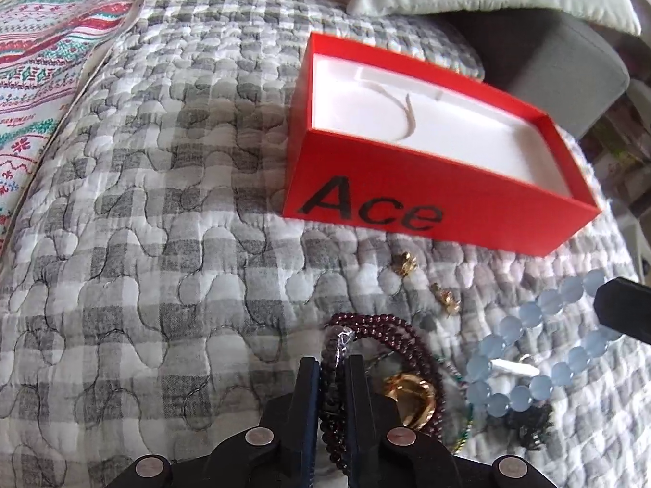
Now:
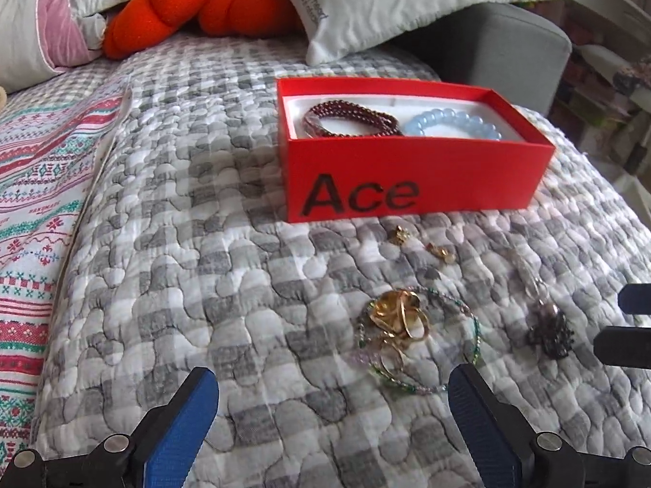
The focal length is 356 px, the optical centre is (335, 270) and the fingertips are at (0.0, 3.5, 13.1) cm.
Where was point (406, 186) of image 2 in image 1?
[430, 210]
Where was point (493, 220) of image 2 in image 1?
[507, 266]
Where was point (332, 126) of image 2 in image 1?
[363, 108]
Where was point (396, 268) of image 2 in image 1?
[391, 307]
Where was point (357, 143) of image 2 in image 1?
[390, 152]
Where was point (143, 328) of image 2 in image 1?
[88, 326]
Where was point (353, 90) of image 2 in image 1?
[395, 67]
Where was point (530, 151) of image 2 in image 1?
[572, 207]
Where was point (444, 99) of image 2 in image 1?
[493, 108]
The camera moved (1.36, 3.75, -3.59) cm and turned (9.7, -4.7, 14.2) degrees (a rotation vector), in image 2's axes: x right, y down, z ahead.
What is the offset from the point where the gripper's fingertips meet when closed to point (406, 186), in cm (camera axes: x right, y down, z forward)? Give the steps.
Match in image 1: (430, 210)
Lens distortion: small
Corrected for the turn = (430, 210) rotated by (-9.7, 4.7, -14.2) degrees = (449, 244)
Disparity in y = 244 − 186 = 58 px
Pixels from centre = 244 − 270 = -26 px
Depth = (focal length × move down − pixels from centre × move ahead) / disparity = (356 × 3.75 − (-26) × (-3.59)) / 58 = (1335 − 93.34) / 58 = 1241.66 / 58 = 21.4 cm
Right of the camera ≈ 4.5 cm
Down from the camera ≈ -5.2 cm
Offset = (right, down, depth) − fingertips = (4.5, -5.2, 21.4) − (0.0, 3.5, 13.1) = (4.5, -8.7, 8.3) cm
Between the fingers? no
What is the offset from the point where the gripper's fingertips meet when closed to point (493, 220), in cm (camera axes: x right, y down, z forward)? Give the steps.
Match in image 1: (507, 266)
Lens distortion: large, but it has little effect on this depth
Corrected for the turn = (507, 266) rotated by (-9.7, 4.7, -14.2) degrees = (546, 279)
Disparity in y = 279 − 220 = 59 px
Pixels from centre = 279 − 270 = 9 px
Depth = (focal length × move down − pixels from centre × move ahead) / disparity = (356 × 3.75 − 9 × (-3.59)) / 59 = (1335 − (-32.31)) / 59 = 1367.31 / 59 = 23.2 cm
Right of the camera ≈ 11.2 cm
Down from the camera ≈ -3.5 cm
Offset = (right, down, depth) − fingertips = (11.2, -3.5, 23.2) − (0.0, 3.5, 13.1) = (11.2, -7.0, 10.1) cm
Between the fingers? no
